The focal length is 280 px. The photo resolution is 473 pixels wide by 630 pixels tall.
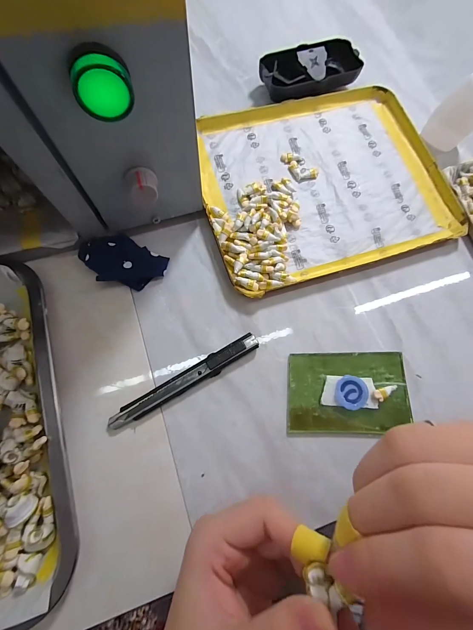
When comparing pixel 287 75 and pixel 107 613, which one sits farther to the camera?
pixel 287 75

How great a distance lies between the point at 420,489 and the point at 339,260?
0.696 ft

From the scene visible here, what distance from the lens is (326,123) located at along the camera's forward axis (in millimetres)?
314

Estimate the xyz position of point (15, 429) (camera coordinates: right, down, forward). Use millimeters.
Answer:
(-160, 84, 205)

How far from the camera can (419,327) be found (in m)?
0.263

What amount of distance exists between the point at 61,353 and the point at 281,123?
32.0cm

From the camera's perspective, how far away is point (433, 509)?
91 mm

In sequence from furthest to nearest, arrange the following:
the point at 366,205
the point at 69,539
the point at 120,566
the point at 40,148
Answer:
the point at 366,205 > the point at 120,566 > the point at 69,539 > the point at 40,148

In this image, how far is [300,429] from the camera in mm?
231

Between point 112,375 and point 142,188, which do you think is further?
point 112,375

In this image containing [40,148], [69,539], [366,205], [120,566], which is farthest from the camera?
[366,205]

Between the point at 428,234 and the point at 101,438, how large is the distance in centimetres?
35.7

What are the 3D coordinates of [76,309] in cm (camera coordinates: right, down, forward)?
(-13.7, -0.5, 24.2)

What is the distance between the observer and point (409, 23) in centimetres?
37.4

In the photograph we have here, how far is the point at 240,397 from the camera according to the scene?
23.7 cm

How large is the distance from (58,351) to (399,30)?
0.555m

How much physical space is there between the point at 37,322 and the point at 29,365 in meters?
0.037

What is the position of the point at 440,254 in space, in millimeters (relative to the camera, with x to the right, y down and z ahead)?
(207, -61, 286)

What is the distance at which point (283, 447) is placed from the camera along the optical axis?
230mm

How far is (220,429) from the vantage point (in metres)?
0.229

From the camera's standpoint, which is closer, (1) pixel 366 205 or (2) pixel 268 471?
(2) pixel 268 471

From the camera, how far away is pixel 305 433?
23.2 centimetres

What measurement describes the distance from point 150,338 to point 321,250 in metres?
0.182
